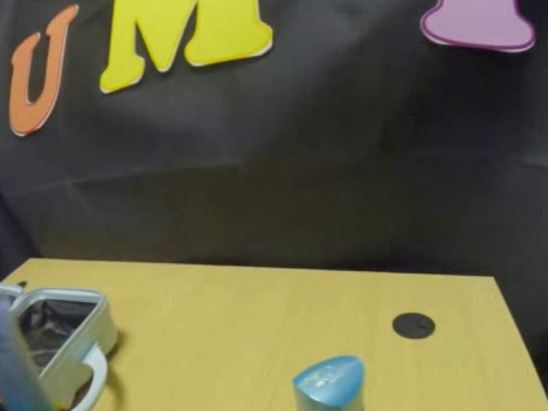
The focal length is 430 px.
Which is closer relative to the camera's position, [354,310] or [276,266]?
[354,310]

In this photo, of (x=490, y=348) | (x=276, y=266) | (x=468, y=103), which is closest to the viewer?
(x=490, y=348)

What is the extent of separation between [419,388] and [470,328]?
0.161 m

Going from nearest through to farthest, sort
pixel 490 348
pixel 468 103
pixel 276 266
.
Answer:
pixel 490 348 → pixel 468 103 → pixel 276 266

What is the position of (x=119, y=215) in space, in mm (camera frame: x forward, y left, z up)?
(855, 322, -7)

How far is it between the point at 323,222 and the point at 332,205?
39 mm

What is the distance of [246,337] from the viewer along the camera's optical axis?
1.856ft

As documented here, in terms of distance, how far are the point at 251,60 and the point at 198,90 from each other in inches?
4.30

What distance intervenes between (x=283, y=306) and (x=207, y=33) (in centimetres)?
54.2

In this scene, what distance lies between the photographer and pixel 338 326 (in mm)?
571

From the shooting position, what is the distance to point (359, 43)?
632 mm

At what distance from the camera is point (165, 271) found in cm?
81.0

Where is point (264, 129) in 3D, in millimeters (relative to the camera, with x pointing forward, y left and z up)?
(716, 18, 149)

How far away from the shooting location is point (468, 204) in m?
0.660

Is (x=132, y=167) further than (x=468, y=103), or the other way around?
(x=132, y=167)

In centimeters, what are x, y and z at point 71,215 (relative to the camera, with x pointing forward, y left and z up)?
(89.5, 45.9, 0.4)

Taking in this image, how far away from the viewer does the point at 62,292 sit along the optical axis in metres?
0.596

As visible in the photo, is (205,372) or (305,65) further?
(305,65)

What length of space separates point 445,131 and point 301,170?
24.5cm

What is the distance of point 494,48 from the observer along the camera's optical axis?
0.567m

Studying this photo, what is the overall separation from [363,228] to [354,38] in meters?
0.370

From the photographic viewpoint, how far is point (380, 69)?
0.637 metres

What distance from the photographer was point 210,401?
44.4 centimetres
